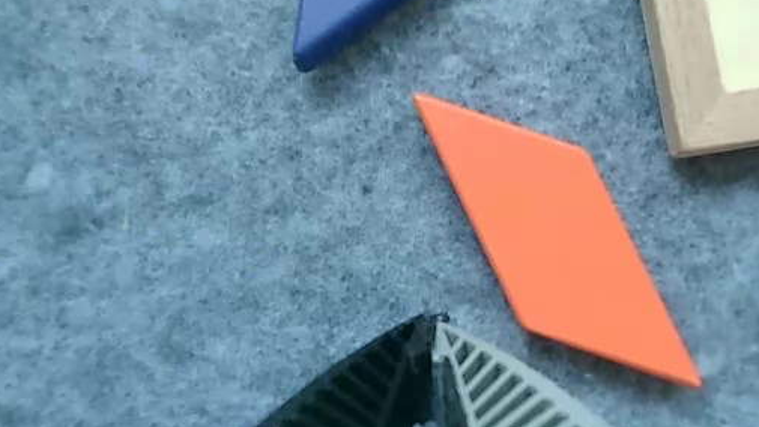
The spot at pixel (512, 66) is 0.0 cm above the table.
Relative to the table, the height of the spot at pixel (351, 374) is 2.5 cm.
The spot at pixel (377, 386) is 2.5 cm above the table.
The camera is 13.2 cm above the table.
